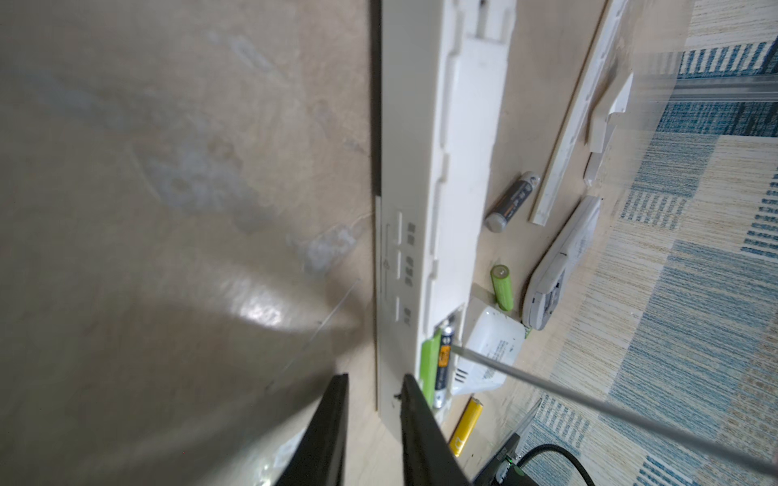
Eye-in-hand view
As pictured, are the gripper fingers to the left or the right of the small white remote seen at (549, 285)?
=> Left.
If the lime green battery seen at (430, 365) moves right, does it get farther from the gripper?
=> Yes.
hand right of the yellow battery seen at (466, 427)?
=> No.
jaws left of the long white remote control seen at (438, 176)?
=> Yes.
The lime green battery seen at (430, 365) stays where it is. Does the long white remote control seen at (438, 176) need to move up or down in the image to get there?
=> Down.
